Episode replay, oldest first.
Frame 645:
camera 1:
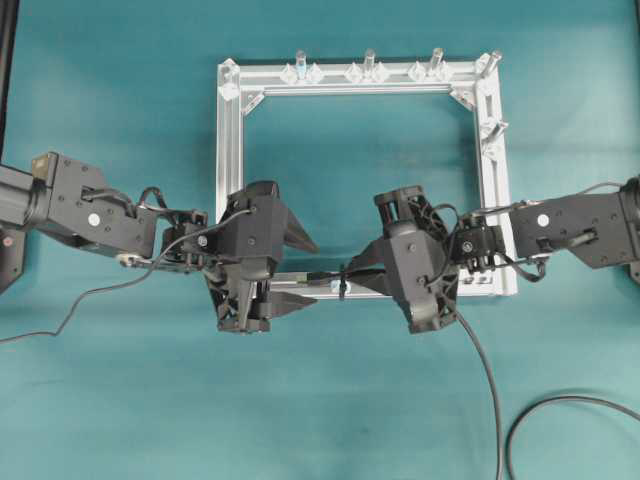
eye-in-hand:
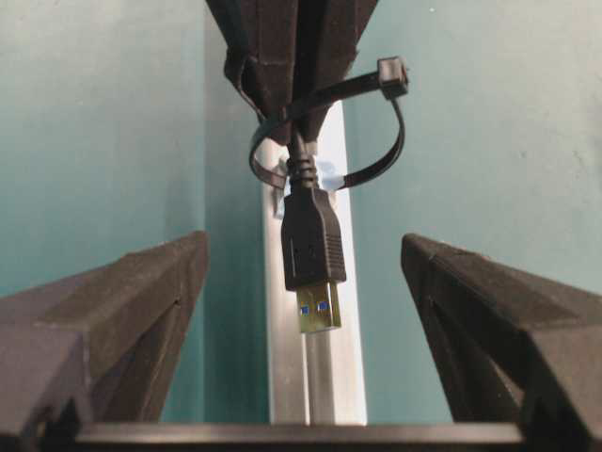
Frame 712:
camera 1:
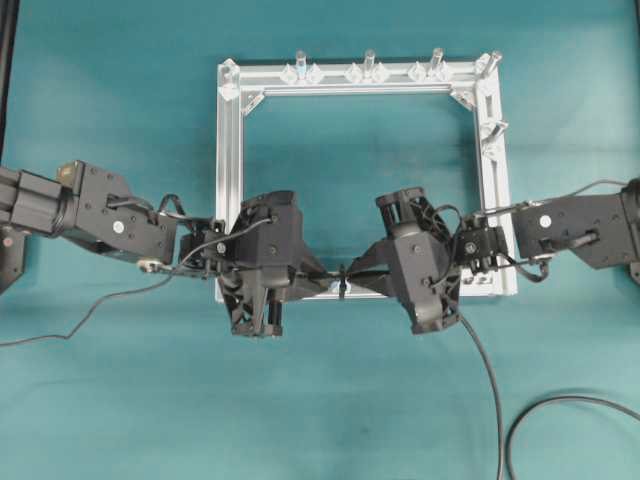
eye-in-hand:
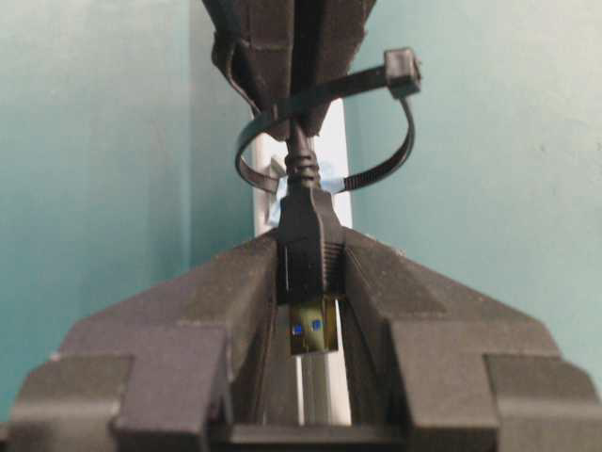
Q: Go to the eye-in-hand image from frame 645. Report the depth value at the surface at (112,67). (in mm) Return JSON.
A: {"value_mm": 245}
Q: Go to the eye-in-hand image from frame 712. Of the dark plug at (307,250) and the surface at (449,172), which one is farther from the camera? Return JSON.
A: {"value": "surface at (449,172)"}
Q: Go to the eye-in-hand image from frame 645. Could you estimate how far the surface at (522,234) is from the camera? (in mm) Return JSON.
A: {"value_mm": 239}
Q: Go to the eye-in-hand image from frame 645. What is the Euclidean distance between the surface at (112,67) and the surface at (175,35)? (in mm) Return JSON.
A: {"value_mm": 30}
